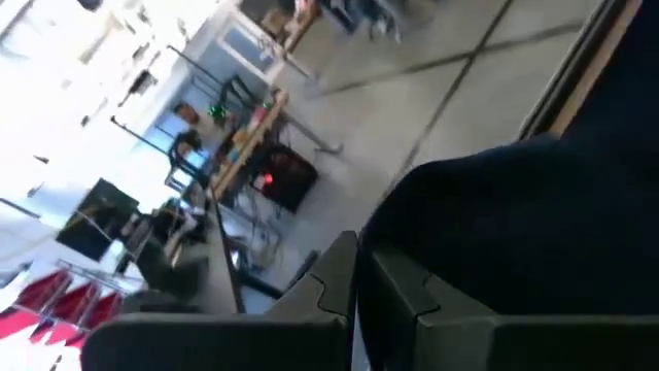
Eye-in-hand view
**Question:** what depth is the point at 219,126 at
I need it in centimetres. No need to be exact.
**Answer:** The camera is 330 centimetres from the point at 219,126.

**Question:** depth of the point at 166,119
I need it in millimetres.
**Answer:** Around 3191 millimetres.

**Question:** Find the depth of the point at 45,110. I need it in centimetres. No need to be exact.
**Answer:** Looks like 310 centimetres.

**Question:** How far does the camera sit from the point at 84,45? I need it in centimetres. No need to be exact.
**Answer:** It's roughly 318 centimetres from the lens.

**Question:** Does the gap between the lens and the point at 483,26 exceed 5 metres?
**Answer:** nope

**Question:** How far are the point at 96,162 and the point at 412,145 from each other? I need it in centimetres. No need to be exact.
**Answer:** Best guess: 303 centimetres.

